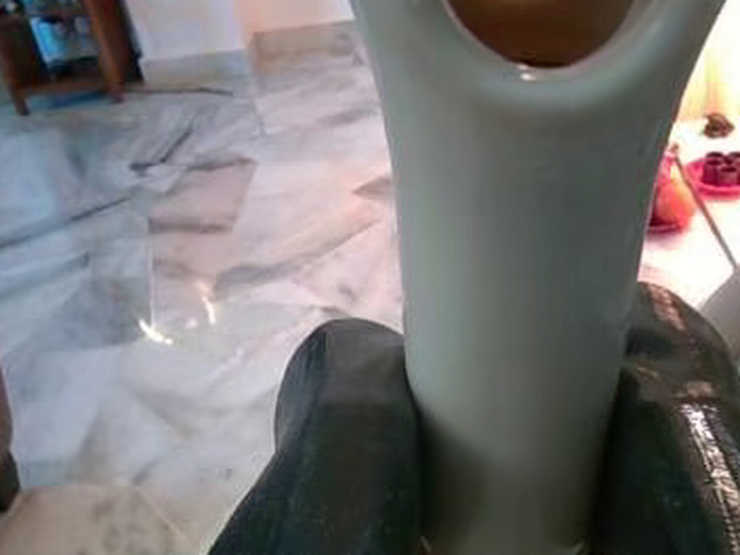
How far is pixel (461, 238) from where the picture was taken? about 67 mm
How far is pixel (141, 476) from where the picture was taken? about 1198 mm
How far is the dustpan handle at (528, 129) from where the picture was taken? about 60 mm
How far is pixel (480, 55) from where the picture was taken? about 60 mm
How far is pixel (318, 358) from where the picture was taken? about 92 mm
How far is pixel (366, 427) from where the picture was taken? about 75 mm
